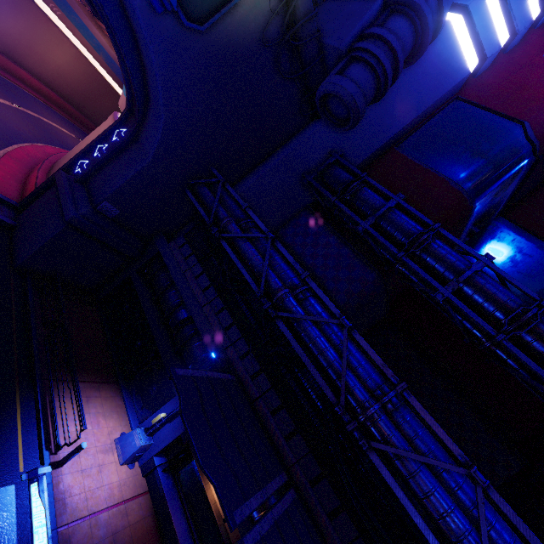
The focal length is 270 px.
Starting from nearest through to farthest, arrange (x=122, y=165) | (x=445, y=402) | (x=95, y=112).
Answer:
(x=122, y=165) < (x=445, y=402) < (x=95, y=112)

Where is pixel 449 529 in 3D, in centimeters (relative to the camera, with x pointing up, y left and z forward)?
(-645, -444, 682)

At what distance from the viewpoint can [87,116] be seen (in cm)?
4300

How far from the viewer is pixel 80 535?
8.35 metres

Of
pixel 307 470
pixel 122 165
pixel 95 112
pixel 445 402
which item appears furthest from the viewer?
pixel 95 112

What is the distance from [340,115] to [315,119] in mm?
3692

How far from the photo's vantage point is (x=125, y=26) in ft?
38.7

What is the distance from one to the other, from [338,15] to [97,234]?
16.6m

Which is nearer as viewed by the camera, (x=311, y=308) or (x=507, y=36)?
(x=311, y=308)

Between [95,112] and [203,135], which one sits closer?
[203,135]

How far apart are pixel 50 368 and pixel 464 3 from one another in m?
29.7

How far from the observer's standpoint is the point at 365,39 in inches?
517

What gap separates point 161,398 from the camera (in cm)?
1309

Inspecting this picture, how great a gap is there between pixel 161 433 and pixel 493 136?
24114mm

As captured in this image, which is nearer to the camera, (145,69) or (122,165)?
(145,69)

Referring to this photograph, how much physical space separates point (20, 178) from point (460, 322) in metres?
28.1

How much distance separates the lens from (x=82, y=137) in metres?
38.8

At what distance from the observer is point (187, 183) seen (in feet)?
51.0

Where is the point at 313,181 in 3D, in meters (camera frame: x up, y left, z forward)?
(5.60, -2.55, 16.83)

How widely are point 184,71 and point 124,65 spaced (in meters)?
5.03

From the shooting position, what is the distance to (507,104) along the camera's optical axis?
16.7 metres

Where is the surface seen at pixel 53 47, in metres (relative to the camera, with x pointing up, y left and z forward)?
(26.97, 26.15, 32.62)

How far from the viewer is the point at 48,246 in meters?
13.5
